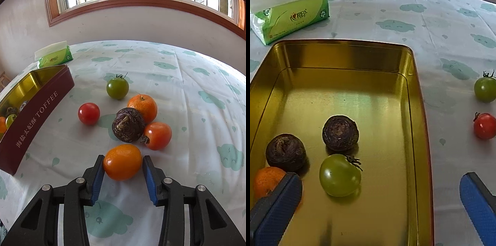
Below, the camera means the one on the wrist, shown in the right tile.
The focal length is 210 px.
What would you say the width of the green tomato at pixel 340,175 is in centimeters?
3.6 centimeters
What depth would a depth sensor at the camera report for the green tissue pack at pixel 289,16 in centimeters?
29.9 centimeters
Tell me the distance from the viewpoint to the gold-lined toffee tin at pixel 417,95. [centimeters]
21.2 centimeters
